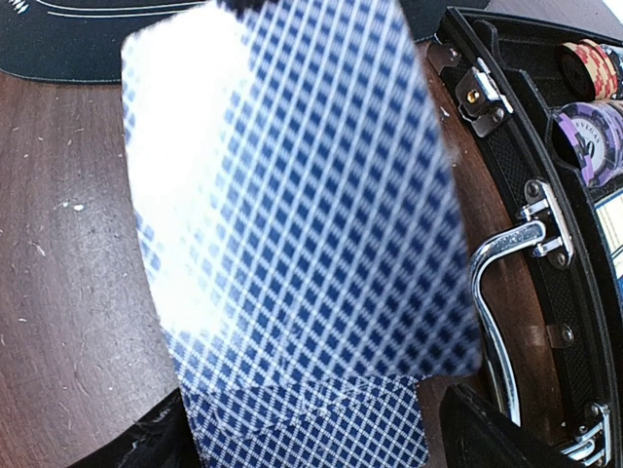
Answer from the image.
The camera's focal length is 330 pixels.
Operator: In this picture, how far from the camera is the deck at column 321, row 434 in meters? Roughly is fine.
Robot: Approximately 0.07 m.
